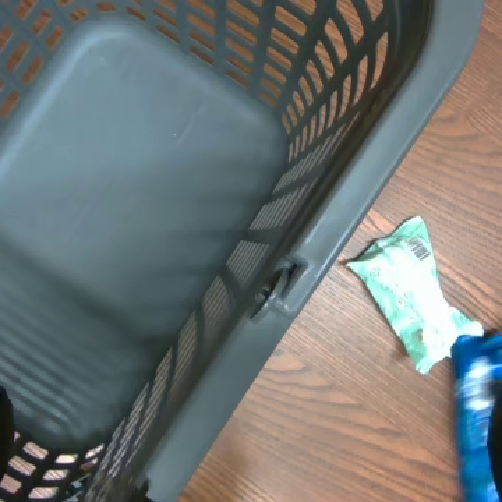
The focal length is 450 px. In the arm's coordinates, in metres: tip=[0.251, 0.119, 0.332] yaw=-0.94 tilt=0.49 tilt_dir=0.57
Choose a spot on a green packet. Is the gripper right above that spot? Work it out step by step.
Green packet: pixel (396, 267)
Going straight down, the gripper lands at: (236, 351)
Error right in the image: about 0.157 m
Error up in the image: about 0.032 m
Image right, in the arm's axes = (cos(yaw), sin(yaw)) = (cos(-0.94), sin(-0.94)) = (0.590, -0.808)
Image up, in the arm's axes = (-sin(yaw), cos(yaw)) = (0.808, 0.590)
Move = error right * image right + error up * image up = 0.157 * (0.590, -0.808) + 0.032 * (0.808, 0.590) = (0.118, -0.108) m
Goal = tip + move = (0.251, 0.119) + (0.118, -0.108) = (0.369, 0.011) m
Distance to move = sqrt(0.118^2 + (-0.108)^2) = 0.160 m
Lined up (within 0.02 m)? 0.160 >= 0.02, so no
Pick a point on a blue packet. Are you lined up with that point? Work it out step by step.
Blue packet: pixel (485, 356)
Going straight down, the gripper lands at: (236, 351)
Error right in the image: about 0.234 m
Error up in the image: about -0.051 m
Image right, in the arm's axes = (cos(yaw), sin(yaw)) = (cos(-0.94), sin(-0.94)) = (0.590, -0.808)
Image up, in the arm's axes = (-sin(yaw), cos(yaw)) = (0.808, 0.590)
Move = error right * image right + error up * image up = 0.234 * (0.590, -0.808) + (-0.051) * (0.808, 0.590) = (0.097, -0.219) m
Goal = tip + move = (0.251, 0.119) + (0.097, -0.219) = (0.348, -0.100) m
Distance to move = sqrt(0.097^2 + (-0.219)^2) = 0.240 m
Lined up (within 0.02 m)? 0.240 >= 0.02, so no
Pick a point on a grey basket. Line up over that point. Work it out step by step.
Grey basket: pixel (173, 137)
Going straight down, the gripper lands at: (236, 351)
Error right in the image: about -0.056 m
Error up in the image: about 0.150 m
Image right, in the arm's axes = (cos(yaw), sin(yaw)) = (cos(-0.94), sin(-0.94)) = (0.590, -0.808)
Image up, in the arm's axes = (-sin(yaw), cos(yaw)) = (0.808, 0.590)
Move = error right * image right + error up * image up = -0.056 * (0.590, -0.808) + 0.150 * (0.808, 0.590) = (0.088, 0.134) m
Goal = tip + move = (0.251, 0.119) + (0.088, 0.134) = (0.339, 0.253) m
Distance to move = sqrt(0.088^2 + 0.134^2) = 0.160 m
Lined up before moving (within 0.02 m)? 0.160 >= 0.02, so no
